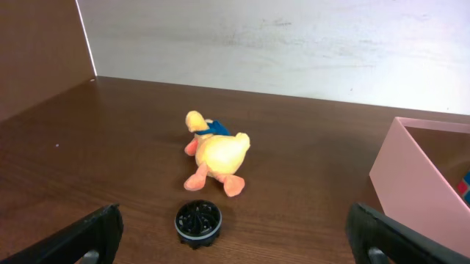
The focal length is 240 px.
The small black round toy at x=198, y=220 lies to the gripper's left.
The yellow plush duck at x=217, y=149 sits 22.9cm from the gripper's fingertips.
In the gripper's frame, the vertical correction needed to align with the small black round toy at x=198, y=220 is 12.8cm down.
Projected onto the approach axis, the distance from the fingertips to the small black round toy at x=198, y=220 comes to 12.0cm.
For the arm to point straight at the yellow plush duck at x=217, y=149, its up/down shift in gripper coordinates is 9.0cm down.
